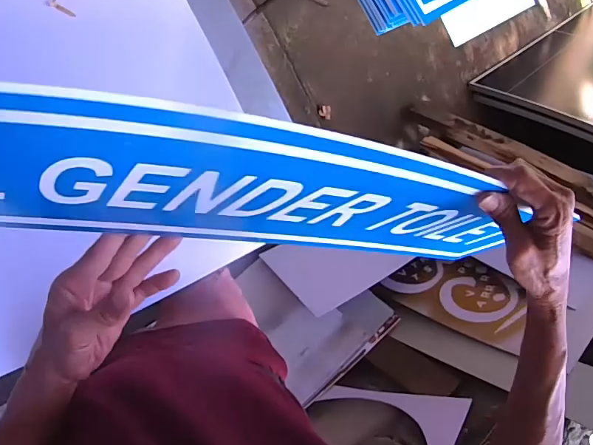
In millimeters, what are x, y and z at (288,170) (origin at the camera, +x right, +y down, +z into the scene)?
(-5, -31, 273)

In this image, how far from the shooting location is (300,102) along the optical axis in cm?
154.2

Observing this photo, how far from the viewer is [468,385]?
1037 mm

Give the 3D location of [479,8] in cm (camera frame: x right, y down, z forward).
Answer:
(44.5, -45.9, 88.7)

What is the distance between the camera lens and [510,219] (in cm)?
35.0

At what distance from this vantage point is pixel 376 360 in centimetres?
124.9

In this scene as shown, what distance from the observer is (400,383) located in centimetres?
116.7

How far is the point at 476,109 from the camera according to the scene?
189.8 cm

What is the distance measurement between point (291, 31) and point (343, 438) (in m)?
1.29

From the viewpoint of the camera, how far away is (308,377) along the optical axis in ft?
4.13

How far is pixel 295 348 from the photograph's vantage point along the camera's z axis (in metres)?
1.29

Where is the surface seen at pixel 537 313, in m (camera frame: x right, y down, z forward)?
(0.227, 0.079, 0.369)

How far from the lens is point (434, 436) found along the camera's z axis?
3.058 feet
